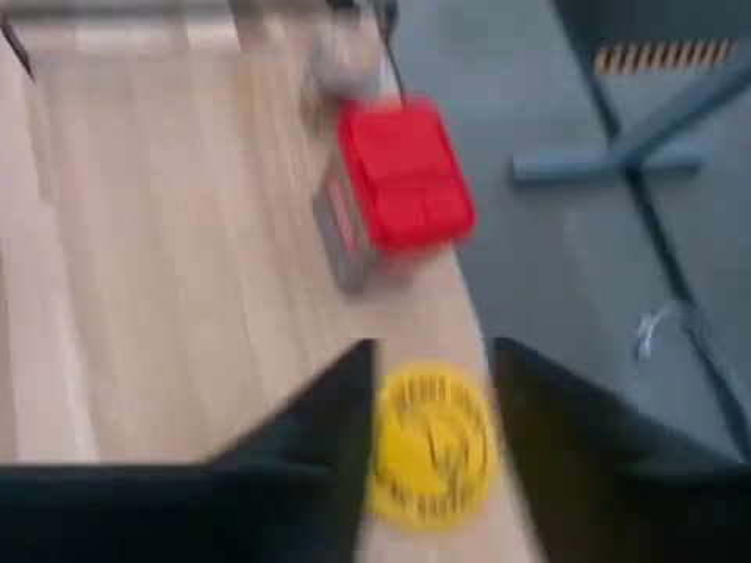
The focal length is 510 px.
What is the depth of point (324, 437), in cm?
6.5
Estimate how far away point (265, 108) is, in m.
0.291
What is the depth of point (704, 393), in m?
1.329
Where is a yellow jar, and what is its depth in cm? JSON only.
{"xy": [429, 443], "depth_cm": 14.8}
